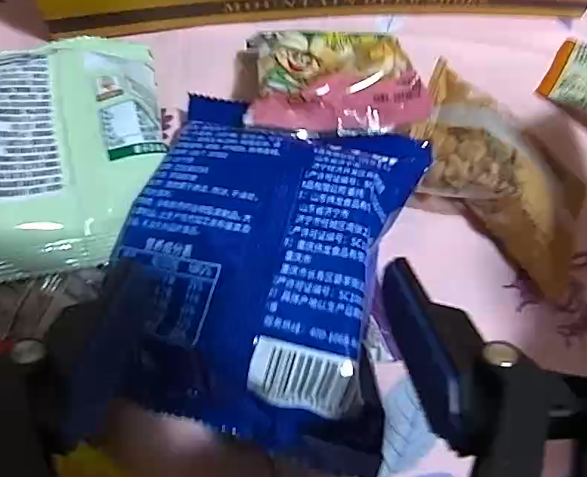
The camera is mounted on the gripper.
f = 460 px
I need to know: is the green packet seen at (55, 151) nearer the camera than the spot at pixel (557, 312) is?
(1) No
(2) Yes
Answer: 2
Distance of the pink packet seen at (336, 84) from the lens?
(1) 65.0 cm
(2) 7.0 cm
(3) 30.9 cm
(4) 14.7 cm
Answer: 4
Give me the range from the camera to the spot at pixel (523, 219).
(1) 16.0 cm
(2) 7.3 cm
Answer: 1
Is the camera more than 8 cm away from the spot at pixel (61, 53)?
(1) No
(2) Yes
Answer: 2
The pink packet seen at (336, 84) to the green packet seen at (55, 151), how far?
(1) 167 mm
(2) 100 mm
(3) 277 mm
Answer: 2
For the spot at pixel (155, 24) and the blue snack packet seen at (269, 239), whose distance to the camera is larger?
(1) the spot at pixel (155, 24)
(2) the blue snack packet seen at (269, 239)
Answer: 1
